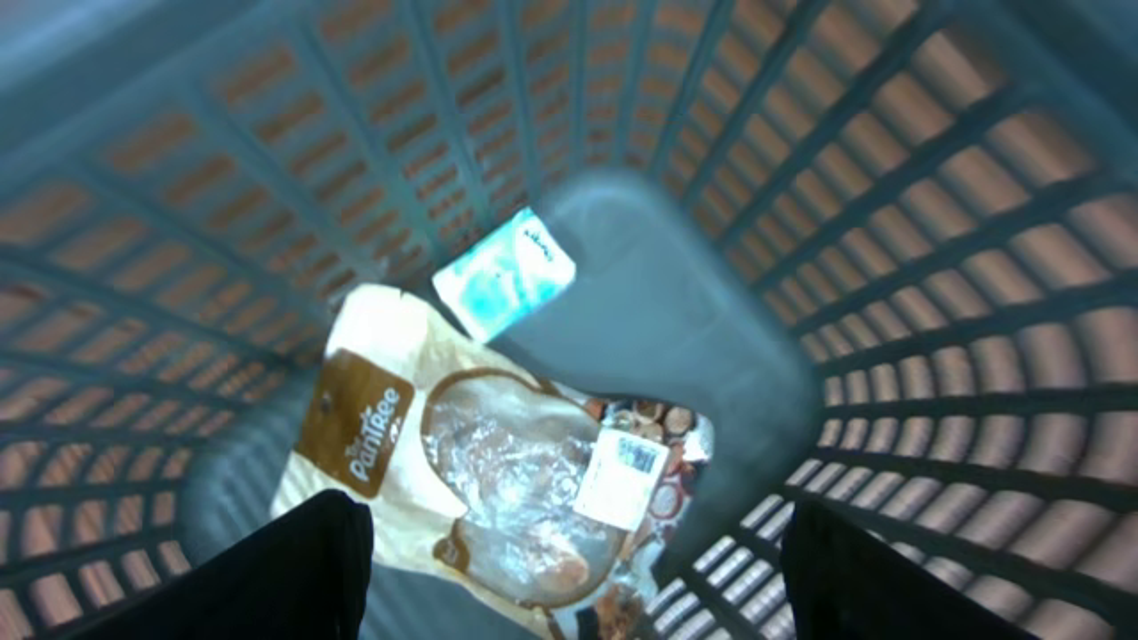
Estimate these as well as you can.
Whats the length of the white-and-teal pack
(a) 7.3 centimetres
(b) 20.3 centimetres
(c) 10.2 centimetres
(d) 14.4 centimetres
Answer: (a) 7.3 centimetres
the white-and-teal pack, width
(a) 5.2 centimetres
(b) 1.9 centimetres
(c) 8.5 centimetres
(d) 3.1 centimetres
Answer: (a) 5.2 centimetres
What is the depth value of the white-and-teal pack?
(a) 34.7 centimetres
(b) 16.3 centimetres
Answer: (a) 34.7 centimetres
